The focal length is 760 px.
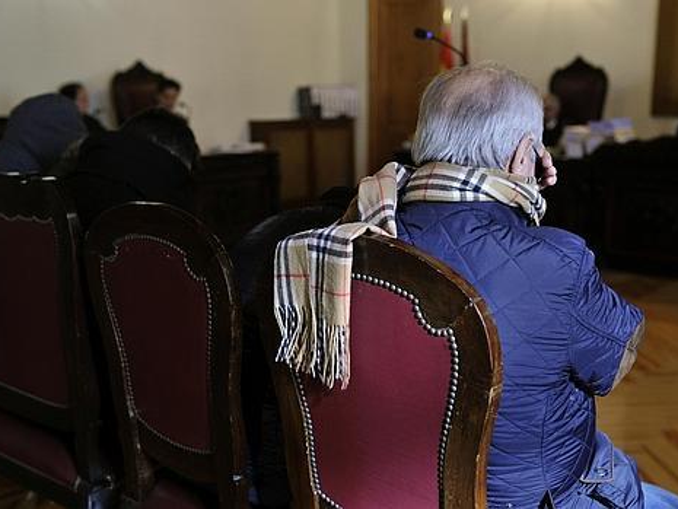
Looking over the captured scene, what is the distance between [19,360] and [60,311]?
224 millimetres

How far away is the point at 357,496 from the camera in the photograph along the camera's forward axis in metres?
1.06

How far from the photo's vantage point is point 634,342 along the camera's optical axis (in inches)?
42.8

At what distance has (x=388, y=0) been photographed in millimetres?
6922

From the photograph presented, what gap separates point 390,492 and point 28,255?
869 millimetres

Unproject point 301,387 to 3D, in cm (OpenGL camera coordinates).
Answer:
(-5, -18, -105)

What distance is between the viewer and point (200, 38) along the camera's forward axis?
241 inches

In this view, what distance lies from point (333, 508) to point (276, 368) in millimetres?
226

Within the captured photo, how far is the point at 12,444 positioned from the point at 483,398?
1.16 metres

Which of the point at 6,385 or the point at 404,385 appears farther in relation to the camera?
the point at 6,385

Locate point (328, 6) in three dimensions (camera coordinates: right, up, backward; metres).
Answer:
(-0.09, 2.33, -7.14)

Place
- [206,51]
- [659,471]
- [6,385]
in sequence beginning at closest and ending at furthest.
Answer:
1. [6,385]
2. [659,471]
3. [206,51]

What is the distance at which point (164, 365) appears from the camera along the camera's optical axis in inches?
50.2

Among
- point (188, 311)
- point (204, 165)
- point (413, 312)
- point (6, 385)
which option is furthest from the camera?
point (204, 165)

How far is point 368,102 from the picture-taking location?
7.16 meters

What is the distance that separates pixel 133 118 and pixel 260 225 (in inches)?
30.0

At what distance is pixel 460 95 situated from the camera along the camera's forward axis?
105 cm

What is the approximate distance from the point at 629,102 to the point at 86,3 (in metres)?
3.99

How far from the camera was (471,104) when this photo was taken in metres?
1.04

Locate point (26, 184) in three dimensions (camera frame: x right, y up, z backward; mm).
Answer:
(-574, 129, -1421)

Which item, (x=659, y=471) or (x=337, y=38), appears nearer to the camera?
(x=659, y=471)

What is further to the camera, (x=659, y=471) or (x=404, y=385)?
(x=659, y=471)

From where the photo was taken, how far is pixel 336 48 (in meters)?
7.28
